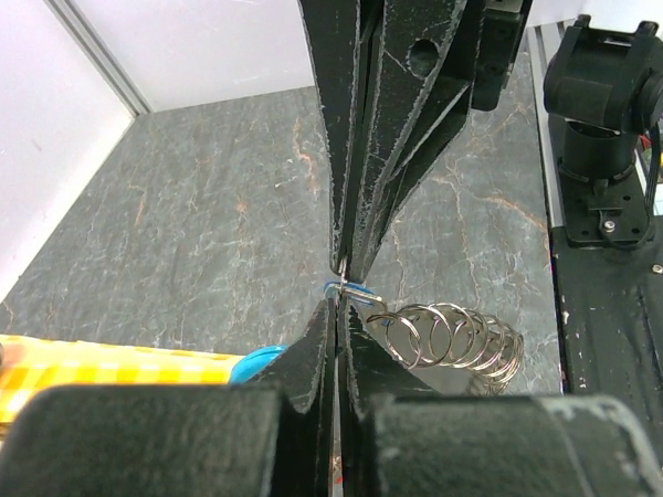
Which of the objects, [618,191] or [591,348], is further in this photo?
[618,191]

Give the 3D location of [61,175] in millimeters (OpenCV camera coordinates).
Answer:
(-452, -123, 734)

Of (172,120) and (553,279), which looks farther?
(172,120)

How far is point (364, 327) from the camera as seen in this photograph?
0.118 meters

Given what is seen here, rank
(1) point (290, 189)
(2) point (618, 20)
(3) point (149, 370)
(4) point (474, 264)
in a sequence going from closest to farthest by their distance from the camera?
(2) point (618, 20) < (4) point (474, 264) < (3) point (149, 370) < (1) point (290, 189)

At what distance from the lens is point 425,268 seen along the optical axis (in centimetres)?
42.7

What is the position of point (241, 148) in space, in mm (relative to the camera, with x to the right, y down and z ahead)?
(-136, -151, 662)

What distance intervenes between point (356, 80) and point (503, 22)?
47mm

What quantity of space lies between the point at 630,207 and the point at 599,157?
0.176 ft

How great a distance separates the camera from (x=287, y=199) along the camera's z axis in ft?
1.826

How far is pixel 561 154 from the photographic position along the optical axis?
44.5 centimetres

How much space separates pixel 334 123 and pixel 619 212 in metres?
0.362

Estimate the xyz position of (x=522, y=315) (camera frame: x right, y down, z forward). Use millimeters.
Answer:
(165, 58, 368)

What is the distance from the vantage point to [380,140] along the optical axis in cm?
12.7

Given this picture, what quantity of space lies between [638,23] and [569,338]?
24.2 cm

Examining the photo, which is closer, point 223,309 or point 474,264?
point 474,264

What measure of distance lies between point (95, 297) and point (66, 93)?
1.354ft

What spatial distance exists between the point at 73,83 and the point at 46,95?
5.9 centimetres

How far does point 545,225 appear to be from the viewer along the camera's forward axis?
41.6cm

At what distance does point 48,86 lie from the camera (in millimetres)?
720

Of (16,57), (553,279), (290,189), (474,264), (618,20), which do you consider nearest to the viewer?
(618,20)

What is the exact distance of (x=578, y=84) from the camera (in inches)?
13.28

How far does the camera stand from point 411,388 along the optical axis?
78 millimetres
